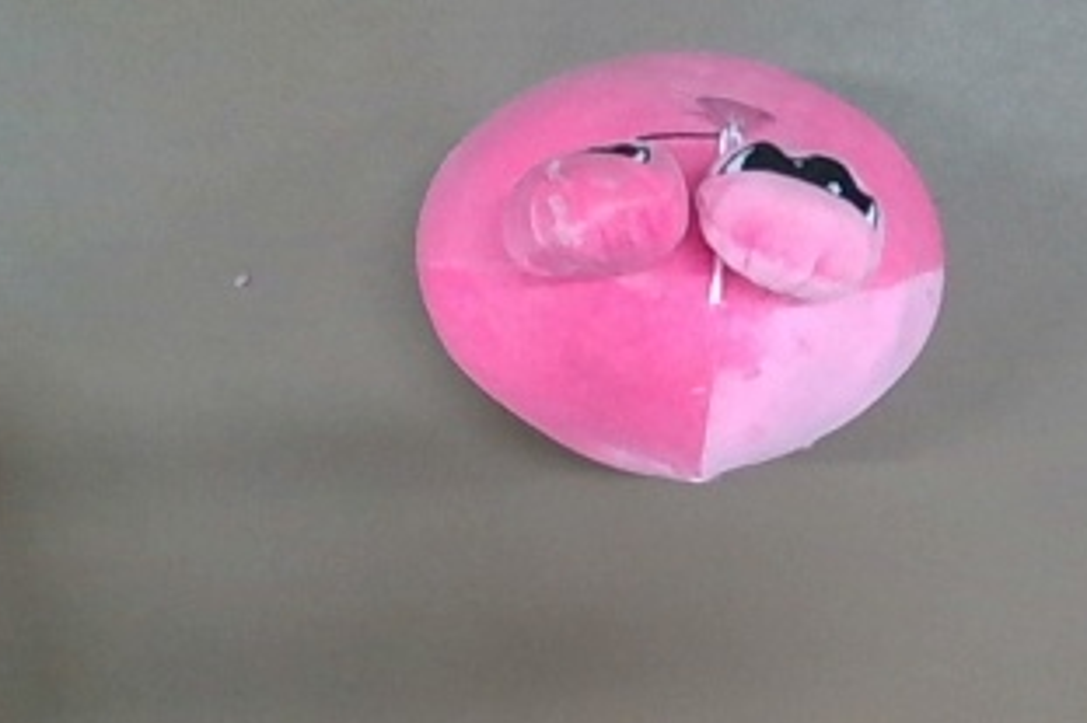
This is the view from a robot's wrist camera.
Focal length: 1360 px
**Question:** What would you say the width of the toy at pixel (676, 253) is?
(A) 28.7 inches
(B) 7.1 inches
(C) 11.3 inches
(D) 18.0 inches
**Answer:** B

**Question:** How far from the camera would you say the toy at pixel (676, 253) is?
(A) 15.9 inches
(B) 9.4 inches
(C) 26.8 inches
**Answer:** A

